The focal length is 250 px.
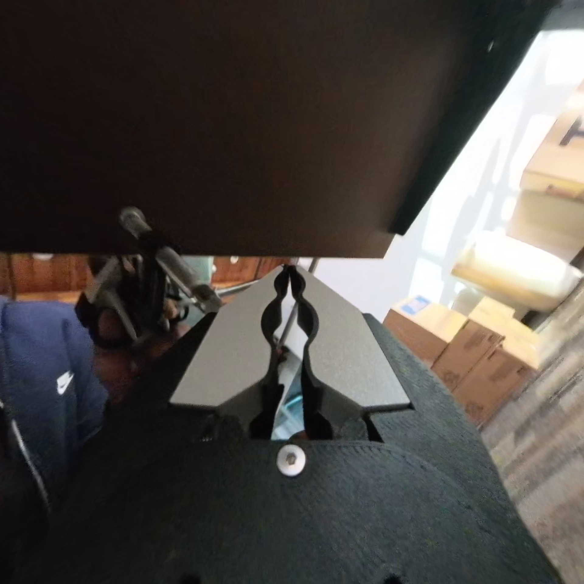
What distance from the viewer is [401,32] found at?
292 millimetres

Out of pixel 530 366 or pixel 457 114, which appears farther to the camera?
pixel 530 366

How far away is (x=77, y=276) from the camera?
2598mm

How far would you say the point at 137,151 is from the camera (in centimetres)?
18.1

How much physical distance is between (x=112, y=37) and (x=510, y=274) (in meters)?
2.882

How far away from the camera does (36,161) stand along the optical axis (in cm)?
14.9

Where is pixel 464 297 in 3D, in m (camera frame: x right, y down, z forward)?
(2.093, 0.061, 2.971)

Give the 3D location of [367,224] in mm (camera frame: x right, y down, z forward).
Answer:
(147, -130, 476)

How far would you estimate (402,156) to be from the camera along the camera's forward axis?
437mm

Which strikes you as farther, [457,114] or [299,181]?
[457,114]

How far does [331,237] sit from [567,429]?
1.253 m

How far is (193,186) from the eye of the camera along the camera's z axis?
22.1cm

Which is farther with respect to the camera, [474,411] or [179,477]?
[474,411]

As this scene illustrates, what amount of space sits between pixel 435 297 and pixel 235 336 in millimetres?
3628

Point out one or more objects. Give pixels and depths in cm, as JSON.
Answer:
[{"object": "dark panel", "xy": [221, 126], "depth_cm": 21.2}]

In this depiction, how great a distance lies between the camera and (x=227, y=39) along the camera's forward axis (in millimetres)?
183

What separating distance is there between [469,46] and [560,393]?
4.892 feet

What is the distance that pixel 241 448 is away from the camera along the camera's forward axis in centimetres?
5.2
